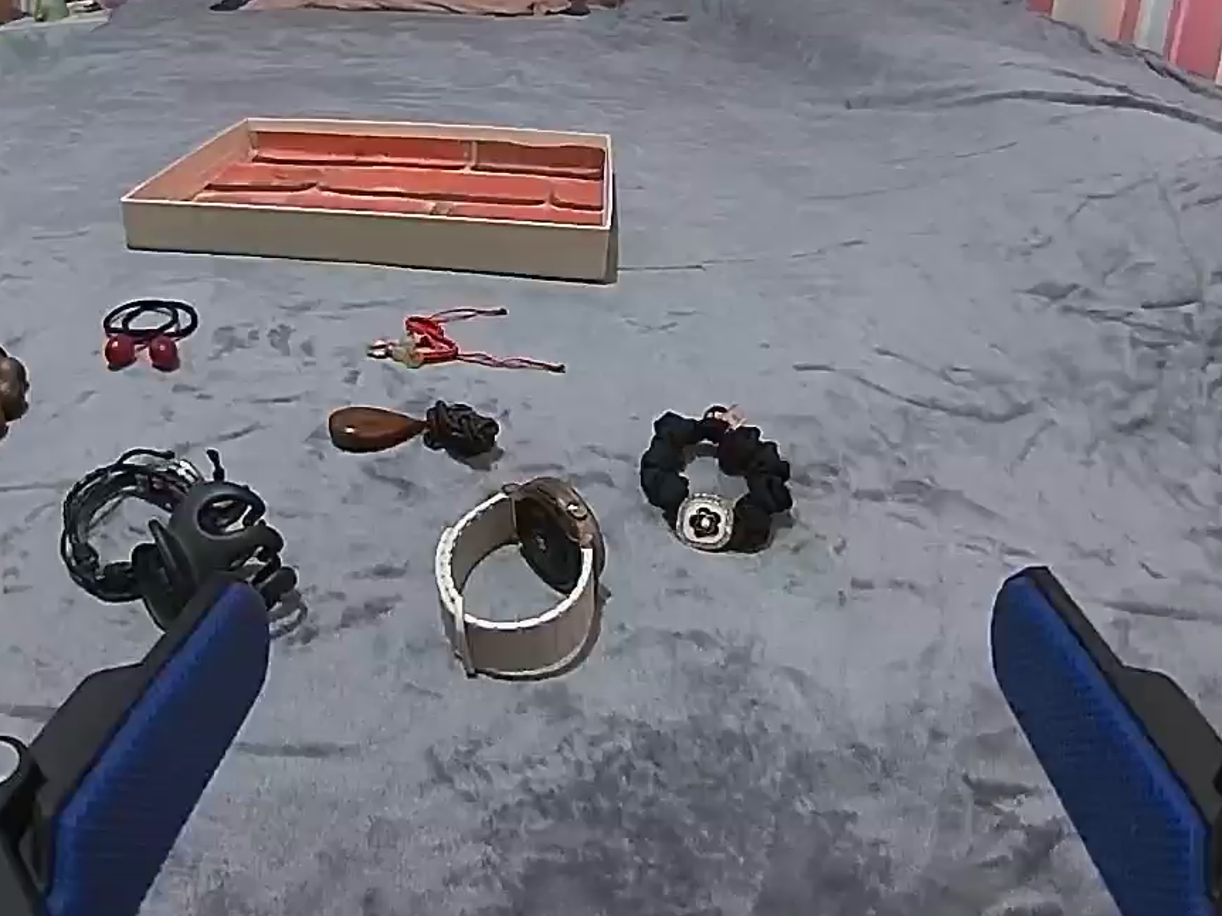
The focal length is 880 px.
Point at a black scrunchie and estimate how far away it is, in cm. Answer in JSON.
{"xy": [716, 489], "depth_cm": 36.3}
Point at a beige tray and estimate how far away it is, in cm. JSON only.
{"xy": [370, 244], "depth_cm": 52.4}
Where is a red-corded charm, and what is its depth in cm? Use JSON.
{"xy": [454, 341], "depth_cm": 45.1}
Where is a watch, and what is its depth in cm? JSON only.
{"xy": [520, 574], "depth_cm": 30.8}
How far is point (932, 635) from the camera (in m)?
0.292
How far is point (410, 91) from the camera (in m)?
0.973
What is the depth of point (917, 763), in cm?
23.8
